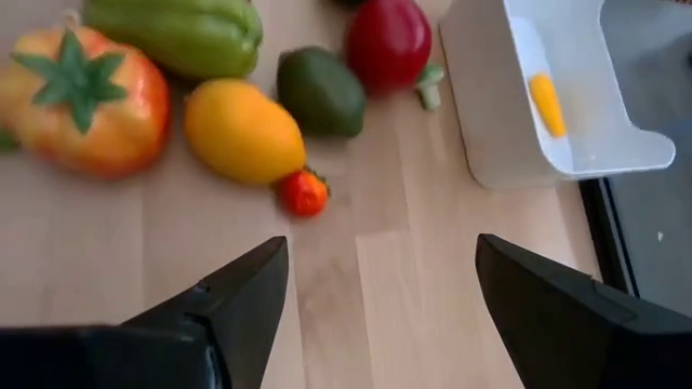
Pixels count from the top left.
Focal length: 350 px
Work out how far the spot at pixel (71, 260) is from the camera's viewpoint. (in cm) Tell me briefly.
Close to 20.7 centimeters.
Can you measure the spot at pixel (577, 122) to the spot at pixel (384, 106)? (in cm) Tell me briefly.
19.9 centimeters or so.
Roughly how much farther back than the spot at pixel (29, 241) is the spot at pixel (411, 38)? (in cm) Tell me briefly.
4.9 centimeters behind.
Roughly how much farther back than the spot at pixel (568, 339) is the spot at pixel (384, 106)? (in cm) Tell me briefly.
by 23.2 centimeters
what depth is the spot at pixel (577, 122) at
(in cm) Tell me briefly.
34.3 centimeters or so.
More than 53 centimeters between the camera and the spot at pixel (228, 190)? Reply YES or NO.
NO.
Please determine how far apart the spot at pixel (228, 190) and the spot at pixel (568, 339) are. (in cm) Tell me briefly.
My estimate is 21.8 centimeters.
